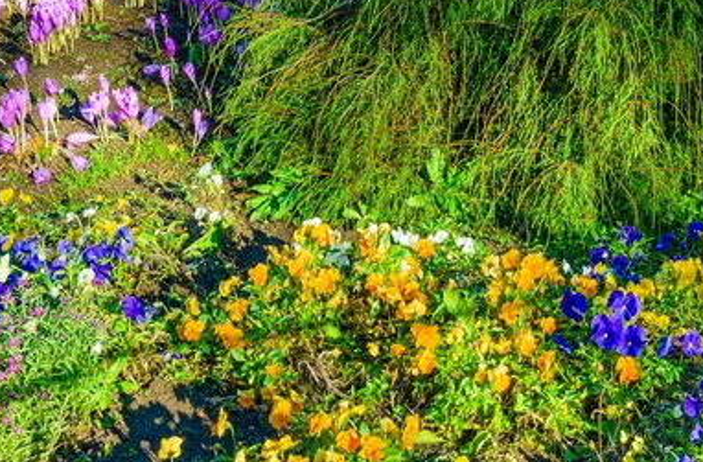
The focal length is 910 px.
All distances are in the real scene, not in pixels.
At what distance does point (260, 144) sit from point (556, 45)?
1.58 metres

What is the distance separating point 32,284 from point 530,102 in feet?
7.57

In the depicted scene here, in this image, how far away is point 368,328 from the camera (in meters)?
3.42

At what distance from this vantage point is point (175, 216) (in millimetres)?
4341

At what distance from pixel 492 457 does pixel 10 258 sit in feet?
6.62

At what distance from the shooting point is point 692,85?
14.2ft

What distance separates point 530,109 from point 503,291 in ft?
3.85

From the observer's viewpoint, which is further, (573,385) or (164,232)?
(164,232)

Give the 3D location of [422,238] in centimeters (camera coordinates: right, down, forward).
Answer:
(29, 3, 374)

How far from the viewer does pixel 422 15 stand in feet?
14.7

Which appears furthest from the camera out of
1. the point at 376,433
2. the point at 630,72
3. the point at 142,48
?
the point at 142,48

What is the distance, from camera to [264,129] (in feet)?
15.2

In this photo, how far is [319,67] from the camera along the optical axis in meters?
4.64

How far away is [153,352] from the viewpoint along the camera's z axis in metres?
3.38

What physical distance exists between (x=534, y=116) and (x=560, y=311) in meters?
1.18

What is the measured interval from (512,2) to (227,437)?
8.04 ft

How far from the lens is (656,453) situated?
291cm

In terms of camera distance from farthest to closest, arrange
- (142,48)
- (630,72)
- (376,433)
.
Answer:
(142,48) → (630,72) → (376,433)

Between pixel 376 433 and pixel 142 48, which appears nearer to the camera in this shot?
pixel 376 433

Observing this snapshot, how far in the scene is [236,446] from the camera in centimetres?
288

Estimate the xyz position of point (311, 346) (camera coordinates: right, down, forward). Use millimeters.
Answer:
(-145, 429, 3364)

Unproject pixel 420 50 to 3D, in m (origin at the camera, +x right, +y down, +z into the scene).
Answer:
(0.34, -0.88, 4.46)

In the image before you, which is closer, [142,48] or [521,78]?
[521,78]
